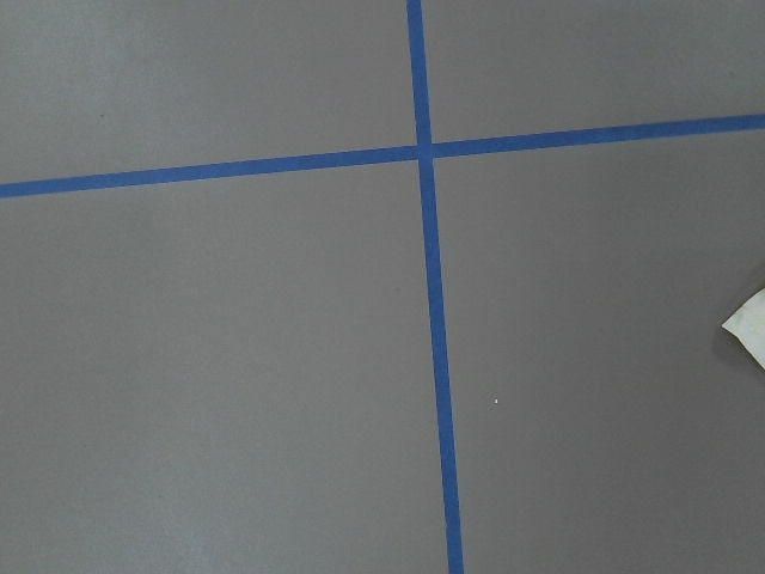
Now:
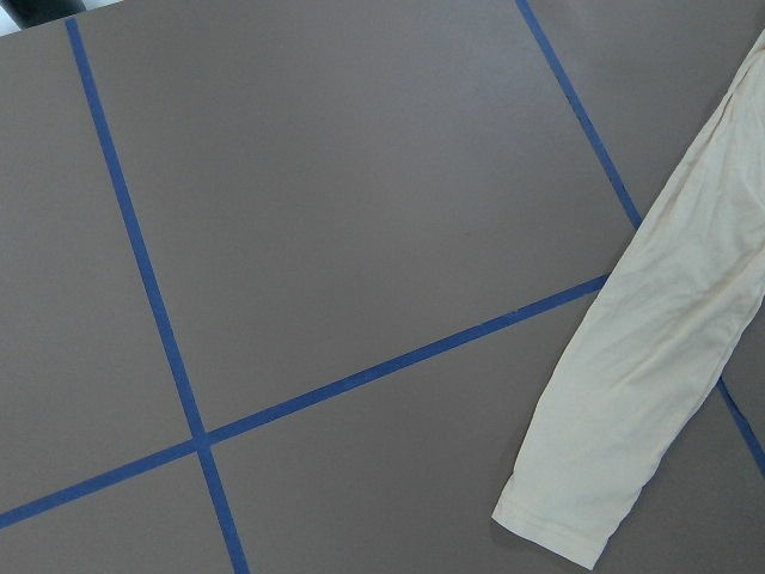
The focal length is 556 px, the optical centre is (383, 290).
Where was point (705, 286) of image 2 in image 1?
out of view
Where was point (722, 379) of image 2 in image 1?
out of view
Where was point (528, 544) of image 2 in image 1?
[751, 367]
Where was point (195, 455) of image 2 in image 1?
[416, 162]
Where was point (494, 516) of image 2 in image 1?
[726, 325]
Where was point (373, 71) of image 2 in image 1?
out of view
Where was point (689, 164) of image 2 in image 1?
out of view
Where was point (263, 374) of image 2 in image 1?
[510, 98]
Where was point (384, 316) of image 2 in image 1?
[669, 69]
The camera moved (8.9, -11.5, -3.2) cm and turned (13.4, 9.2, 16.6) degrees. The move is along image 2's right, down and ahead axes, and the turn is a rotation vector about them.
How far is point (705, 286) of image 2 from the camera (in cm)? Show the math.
In image 1: out of view, so can't triangulate
Depth by eye ≈ 46.7 cm
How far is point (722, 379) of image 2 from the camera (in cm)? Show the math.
In image 1: out of view, so can't triangulate
Depth by eye ≈ 45.1 cm
